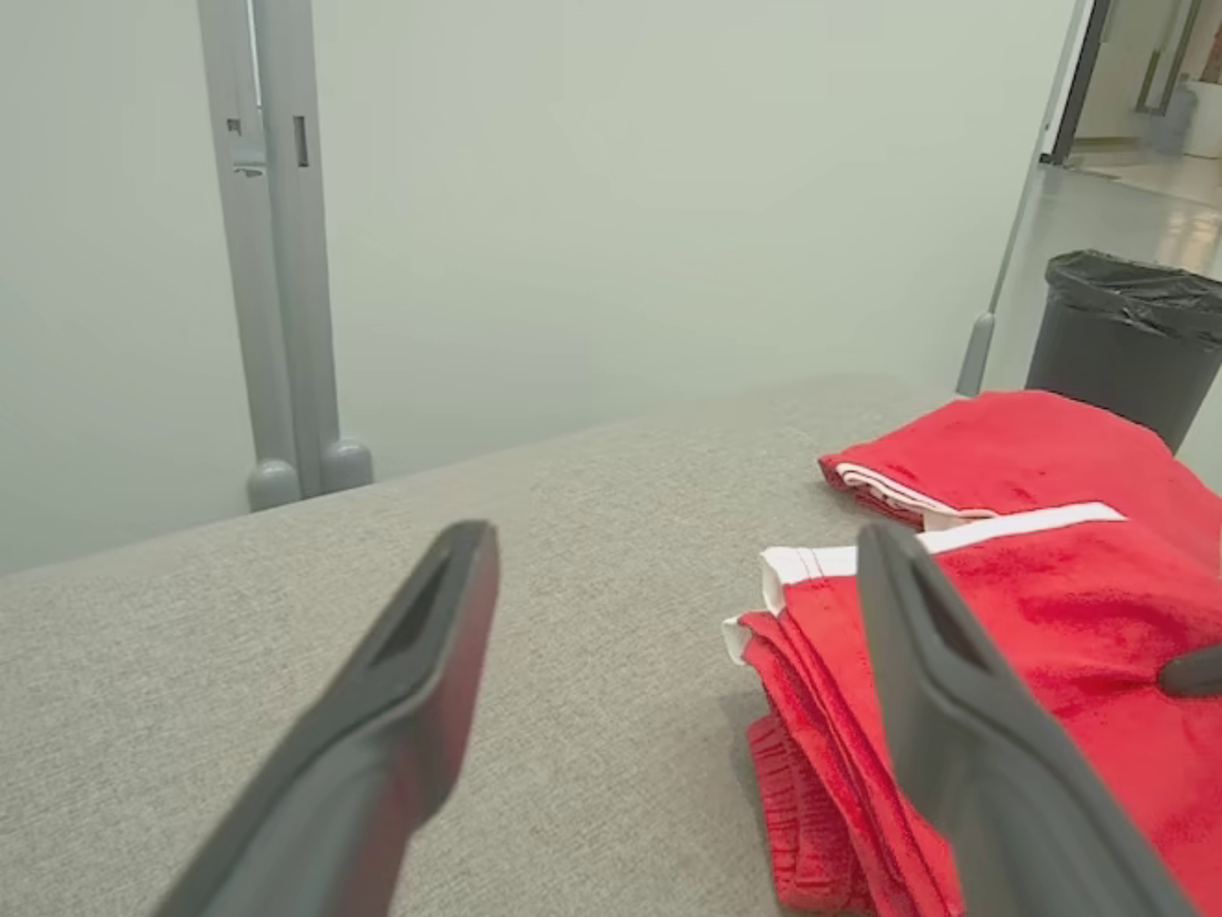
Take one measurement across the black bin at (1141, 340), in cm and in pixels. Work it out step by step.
Physical span ≈ 24.7 cm
Endpoints: (1044, 299), (1218, 373)
Apparent span = √((1218 − 1044)² + (373 − 299)²) = 189 px
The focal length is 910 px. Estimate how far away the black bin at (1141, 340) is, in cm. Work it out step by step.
Depth = focal length × physical span / apparent span = 910 × 24.7 / 189 = 118.9 cm
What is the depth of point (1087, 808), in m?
0.072
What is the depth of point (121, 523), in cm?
67.8
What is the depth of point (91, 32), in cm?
54.5
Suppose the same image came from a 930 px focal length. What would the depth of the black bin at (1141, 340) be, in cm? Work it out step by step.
Depth = focal length × physical span / apparent span = 930 × 24.7 / 189 = 121.5 cm
